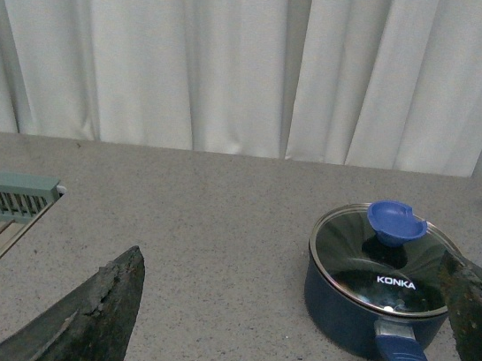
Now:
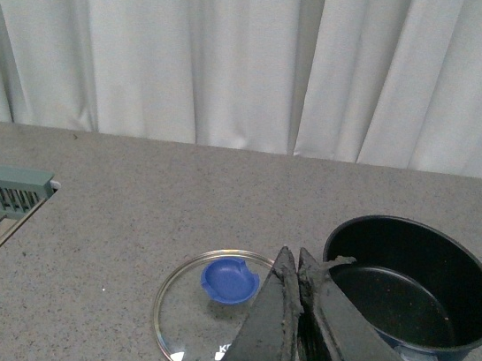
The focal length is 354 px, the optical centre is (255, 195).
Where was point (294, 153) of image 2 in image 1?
[286, 156]
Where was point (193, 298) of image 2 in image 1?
[193, 287]
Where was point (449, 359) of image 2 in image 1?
[424, 329]
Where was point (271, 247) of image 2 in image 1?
[264, 242]
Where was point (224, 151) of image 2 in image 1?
[219, 156]
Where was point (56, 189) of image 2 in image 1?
[62, 193]
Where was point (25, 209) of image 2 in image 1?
[32, 214]
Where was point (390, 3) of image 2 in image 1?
[369, 16]
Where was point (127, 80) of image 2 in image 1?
[128, 91]
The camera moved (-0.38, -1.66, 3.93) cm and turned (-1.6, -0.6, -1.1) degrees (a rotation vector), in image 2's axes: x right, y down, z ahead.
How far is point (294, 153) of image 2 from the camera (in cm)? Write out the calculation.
In image 1: (286, 156)
Lens distortion: small
With the camera's turn undone = (286, 156) rotated by (1.6, 0.6, 1.1) degrees = (291, 147)
Parallax in y = 147 - 153 = -6 px, too small to triangulate
Depth ~ 68.7 cm
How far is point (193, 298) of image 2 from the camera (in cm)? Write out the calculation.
In image 1: (193, 287)
Lens distortion: small
With the camera's turn undone = (193, 287) rotated by (1.6, 0.6, 1.1) degrees = (196, 275)
Parallax in y = 275 - 298 = -23 px
Pixels from centre = 275 - 195 = 80 px
Depth = (focal length * move down - pixels from centre * move ahead) / parallax = (354 * (-1.66) - 80 * 3.93) / (-23) = (-587.64 - 314.4) / (-23) = -902.04 / (-23) = 39.2 cm
